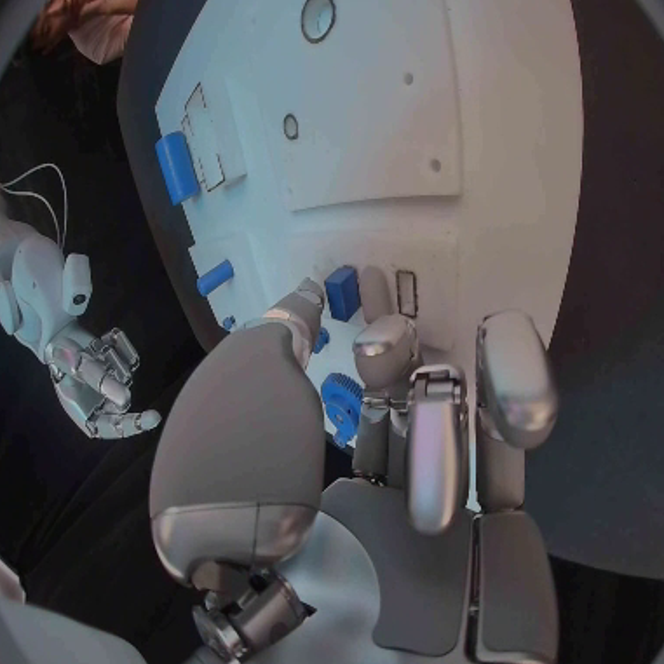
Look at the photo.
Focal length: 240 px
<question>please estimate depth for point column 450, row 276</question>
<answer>Roughly 10.5 centimeters.</answer>
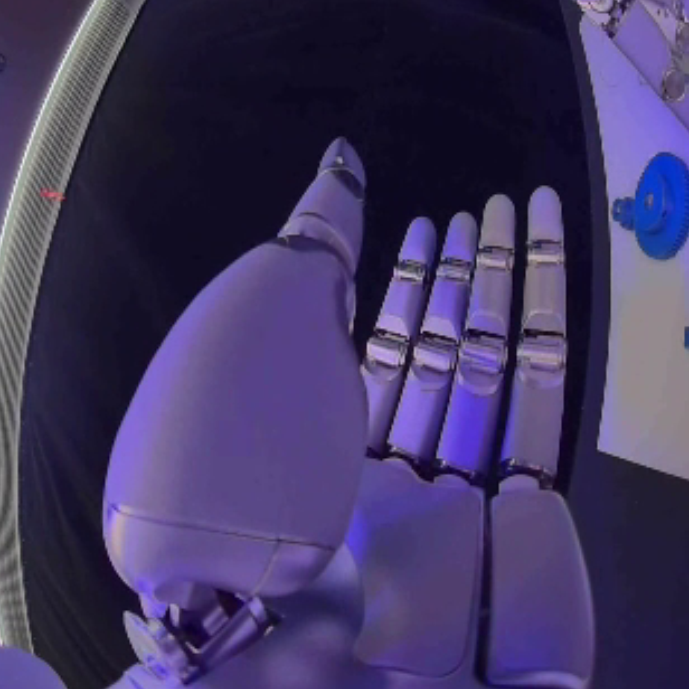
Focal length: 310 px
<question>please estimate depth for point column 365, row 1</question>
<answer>Roughly 70.3 centimeters.</answer>
